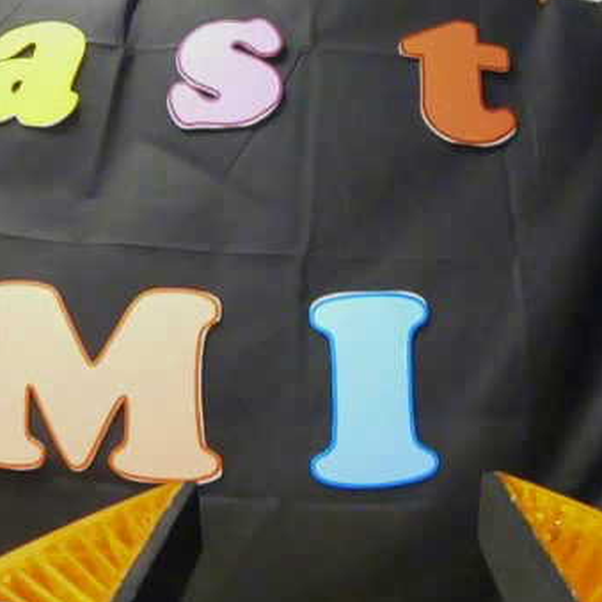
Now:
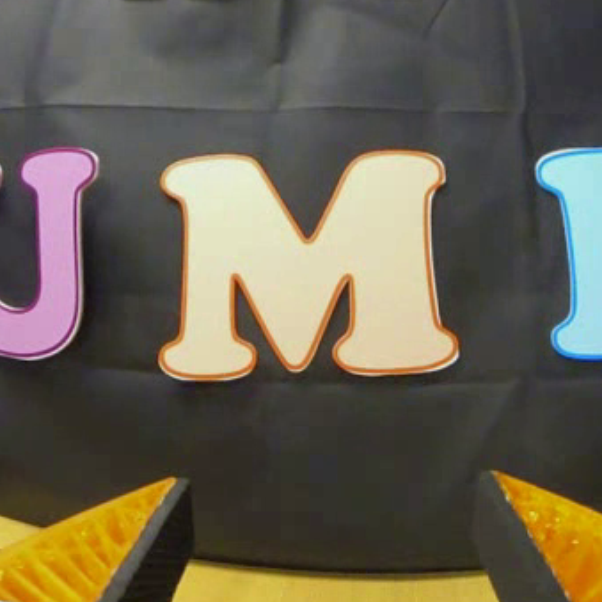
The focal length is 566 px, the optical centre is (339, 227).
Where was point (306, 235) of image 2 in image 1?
[91, 358]
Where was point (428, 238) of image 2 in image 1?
[199, 370]
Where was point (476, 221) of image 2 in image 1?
[248, 356]
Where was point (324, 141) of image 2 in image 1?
[117, 275]
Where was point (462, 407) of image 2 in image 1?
[223, 518]
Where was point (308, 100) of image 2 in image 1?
[108, 236]
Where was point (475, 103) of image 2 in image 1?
[259, 246]
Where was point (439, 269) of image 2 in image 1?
[207, 397]
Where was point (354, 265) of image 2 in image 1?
[130, 388]
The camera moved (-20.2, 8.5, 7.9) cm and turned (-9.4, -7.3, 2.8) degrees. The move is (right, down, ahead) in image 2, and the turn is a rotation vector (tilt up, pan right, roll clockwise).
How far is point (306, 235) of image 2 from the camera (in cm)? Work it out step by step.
Match in image 1: (91, 358)
Lens distortion: too large to triangulate
Depth: about 69.9 cm
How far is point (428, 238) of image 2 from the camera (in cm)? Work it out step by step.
Match in image 1: (199, 370)
Lens distortion: too large to triangulate
Depth: about 70.5 cm
